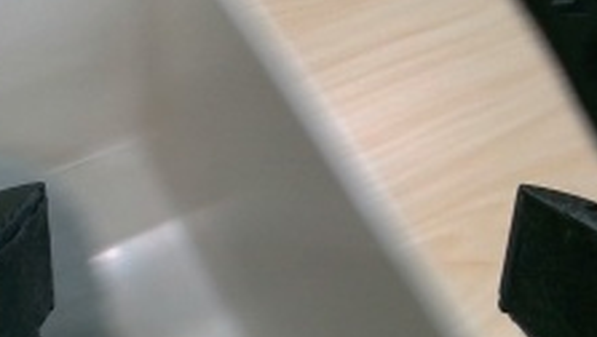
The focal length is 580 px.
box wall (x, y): x=303, y=207
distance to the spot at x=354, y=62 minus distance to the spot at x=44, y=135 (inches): 3.7
